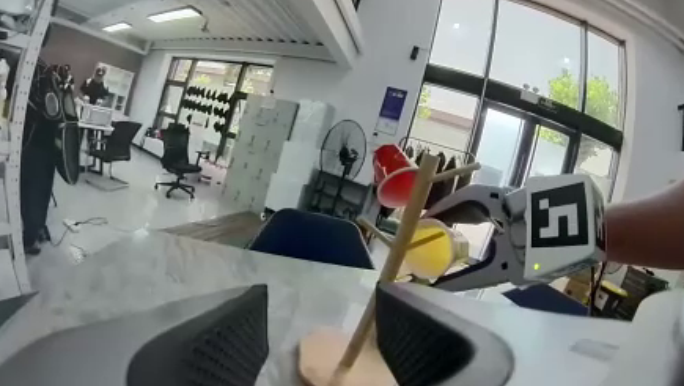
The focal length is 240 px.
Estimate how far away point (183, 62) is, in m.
4.71
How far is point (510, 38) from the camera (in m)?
2.95
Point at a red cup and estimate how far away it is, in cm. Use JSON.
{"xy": [395, 174], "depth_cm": 30.0}
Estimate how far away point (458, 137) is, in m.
3.25
